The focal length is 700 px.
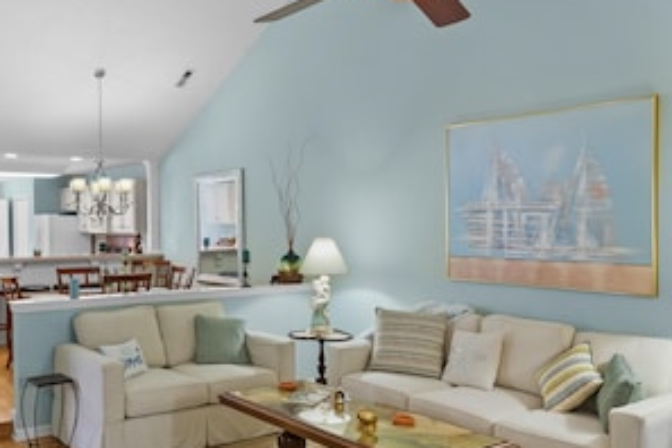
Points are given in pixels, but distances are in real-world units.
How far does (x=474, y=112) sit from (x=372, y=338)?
181 centimetres

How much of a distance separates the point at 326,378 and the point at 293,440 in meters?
1.46

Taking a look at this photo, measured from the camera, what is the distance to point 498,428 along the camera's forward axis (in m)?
3.95

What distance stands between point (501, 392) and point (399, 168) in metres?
2.06

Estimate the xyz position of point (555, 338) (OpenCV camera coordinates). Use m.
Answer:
(1.29, 0.69, 4.54)

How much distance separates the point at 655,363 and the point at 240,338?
2.60m

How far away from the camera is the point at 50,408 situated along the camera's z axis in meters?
4.76

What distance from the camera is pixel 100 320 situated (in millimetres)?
4682

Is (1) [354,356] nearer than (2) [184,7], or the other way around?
(1) [354,356]

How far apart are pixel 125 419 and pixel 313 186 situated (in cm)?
309

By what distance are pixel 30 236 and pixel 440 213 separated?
8282mm

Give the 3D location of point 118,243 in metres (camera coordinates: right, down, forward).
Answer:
(-3.52, 0.31, 10.77)

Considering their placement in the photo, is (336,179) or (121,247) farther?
(121,247)

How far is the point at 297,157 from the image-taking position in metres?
6.77

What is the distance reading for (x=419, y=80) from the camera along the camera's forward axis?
5.65m

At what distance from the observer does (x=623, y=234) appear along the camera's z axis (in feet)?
14.8

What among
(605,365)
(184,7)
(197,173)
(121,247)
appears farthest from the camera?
(121,247)

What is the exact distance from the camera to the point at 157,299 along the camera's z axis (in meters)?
5.19

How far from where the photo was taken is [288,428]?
3569 mm

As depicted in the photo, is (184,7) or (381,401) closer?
(381,401)

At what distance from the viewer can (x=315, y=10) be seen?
6.52m

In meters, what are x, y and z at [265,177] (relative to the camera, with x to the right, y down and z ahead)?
(-0.75, -0.48, 7.12)

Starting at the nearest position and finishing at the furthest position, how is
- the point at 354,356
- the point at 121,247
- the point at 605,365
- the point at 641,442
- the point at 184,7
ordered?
1. the point at 641,442
2. the point at 605,365
3. the point at 354,356
4. the point at 184,7
5. the point at 121,247
